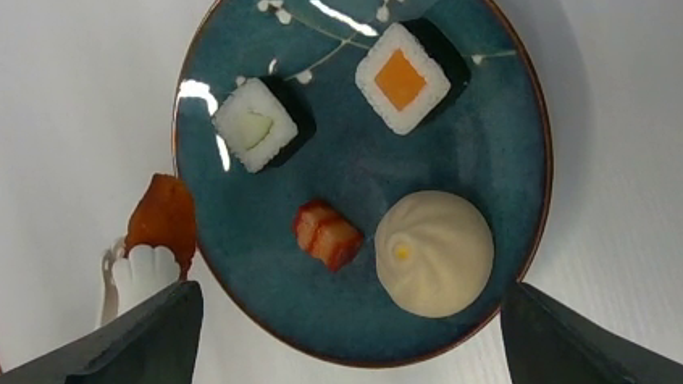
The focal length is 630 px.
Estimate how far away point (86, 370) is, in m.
0.091
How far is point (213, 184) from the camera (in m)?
0.365
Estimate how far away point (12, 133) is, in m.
0.484
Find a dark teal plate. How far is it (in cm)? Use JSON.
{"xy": [297, 20], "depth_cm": 32.6}
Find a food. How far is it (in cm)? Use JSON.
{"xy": [435, 242], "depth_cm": 27.6}
